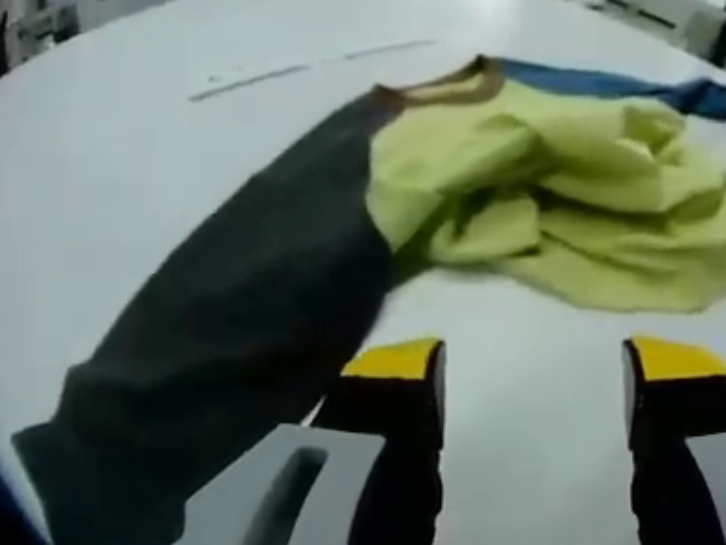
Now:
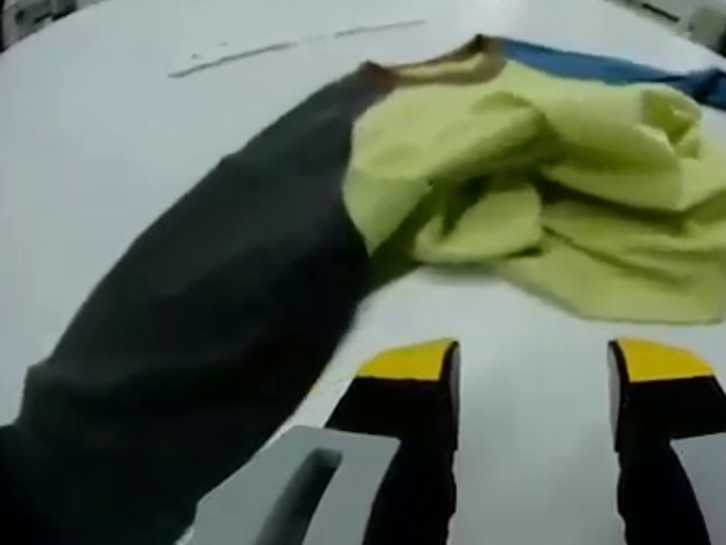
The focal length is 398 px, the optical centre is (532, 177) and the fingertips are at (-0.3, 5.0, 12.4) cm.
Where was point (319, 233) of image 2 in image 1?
[340, 244]
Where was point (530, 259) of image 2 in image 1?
[530, 258]
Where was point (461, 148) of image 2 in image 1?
[466, 164]
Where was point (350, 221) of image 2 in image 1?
[375, 227]
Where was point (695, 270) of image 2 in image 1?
[679, 265]
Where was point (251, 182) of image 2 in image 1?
[280, 196]
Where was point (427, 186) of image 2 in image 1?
[439, 197]
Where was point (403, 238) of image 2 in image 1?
[420, 240]
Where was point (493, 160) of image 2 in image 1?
[495, 173]
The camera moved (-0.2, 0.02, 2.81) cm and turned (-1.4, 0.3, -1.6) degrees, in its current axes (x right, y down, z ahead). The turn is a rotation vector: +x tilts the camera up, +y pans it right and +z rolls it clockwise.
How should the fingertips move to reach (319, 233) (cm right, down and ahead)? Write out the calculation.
Same point in image 1: (340, 244)
Lens distortion: too large to triangulate
Estimated depth ≈ 14.8 cm
Right of the camera ≈ -8.9 cm
Down from the camera ≈ 2.3 cm
From the fingertips = (right, down, depth) − fingertips = (-8.9, 2.3, 14.8) − (-0.3, 5.0, 12.4) = (-8.6, -2.7, 2.4) cm
Would closing now pinch that exact spot? no
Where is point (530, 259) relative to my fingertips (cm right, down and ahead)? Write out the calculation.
Same point in image 1: (530, 258)
Lens distortion: small
Without the rotation = (530, 258) rotated by (1.4, -0.3, 1.6) degrees = (526, 248)
Disparity in y = 248 − 259 = -11 px
Pixels from centre = 248 − 177 = 71 px
Depth = (focal length × move down − pixels from centre × move ahead) / disparity = (398 × 0.02 − 71 × 2.81) / (-11) = (7.96 − 199.51) / (-11) = -191.55 / (-11) = 17.4 cm
Right of the camera = (x − centre x) × depth / focal length = (530 − 532) × 17.4 / 398 = -0.1 cm
Down from the camera = (y − centre y) × depth / focal length = (259 − 177) × 17.4 / 398 = 3.6 cm
From the fingertips = (right, down, depth) − fingertips = (-0.1, 3.6, 17.4) − (-0.3, 5.0, 12.4) = (0.2, -1.4, 5.0) cm
Would closing now pinch that exact spot? no
